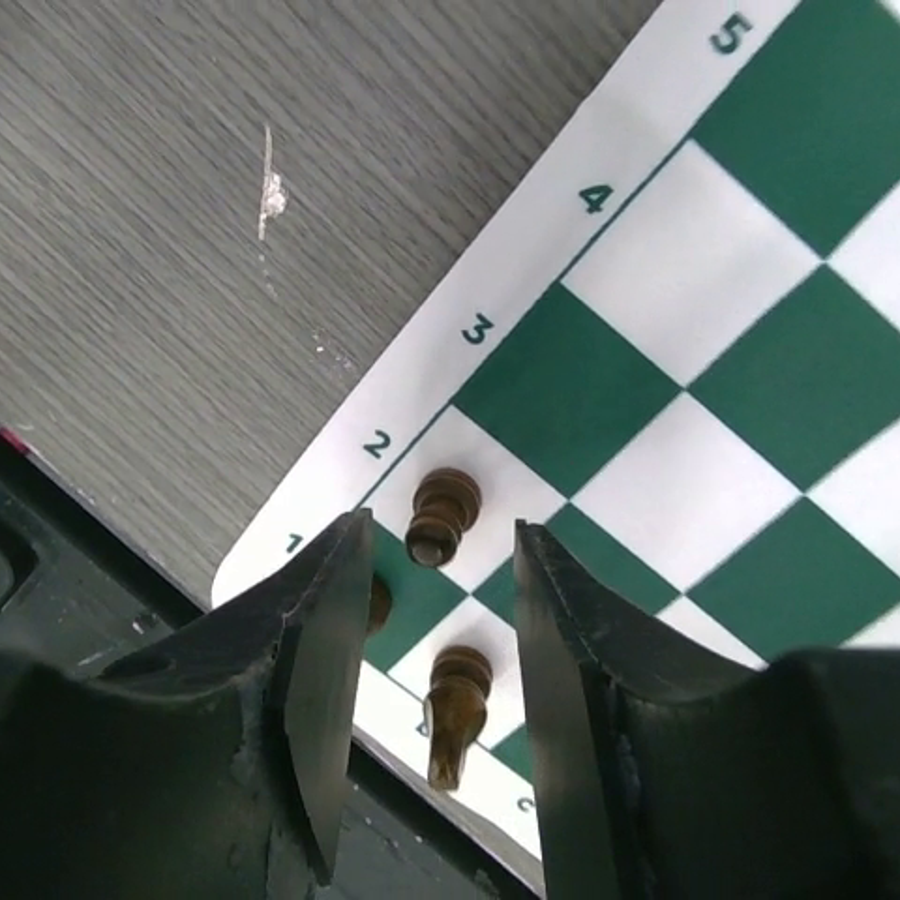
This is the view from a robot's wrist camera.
Give the coordinates of the dark brown pawn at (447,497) relative to where the fingertips meet when the gripper is closed, in cm, camera axes x forward, y right, z up.
=> (1.9, 0.1, 0.7)
